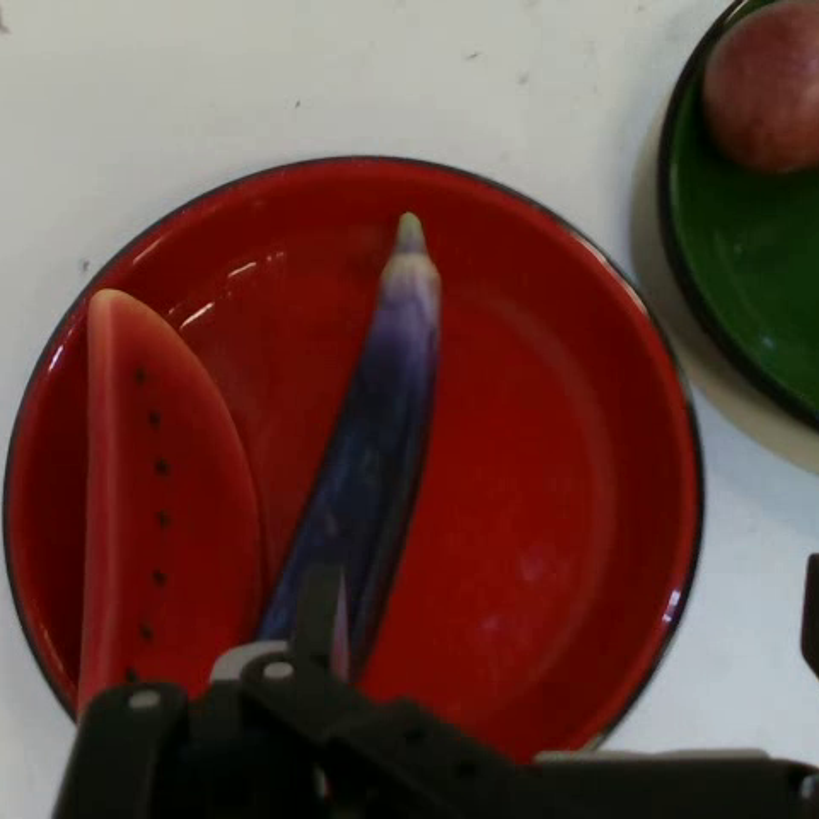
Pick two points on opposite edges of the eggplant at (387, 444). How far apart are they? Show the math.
True size ≈ 3.4 cm
Opposite edges: (334, 426), (424, 457)
Size in the image = √((424 - 334)² + (457 - 426)²) = 95 px
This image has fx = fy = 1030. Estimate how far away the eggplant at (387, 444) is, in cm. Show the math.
Depth = focal length · true size / size in the image = 1030 · 3.4 / 95 = 36.9 cm
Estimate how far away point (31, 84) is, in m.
0.46
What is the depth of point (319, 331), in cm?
40.8
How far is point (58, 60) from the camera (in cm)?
46.5
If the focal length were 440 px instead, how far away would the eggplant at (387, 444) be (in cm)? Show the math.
Depth = focal length · true size / size in the image = 440 · 3.4 / 95 = 15.7 cm
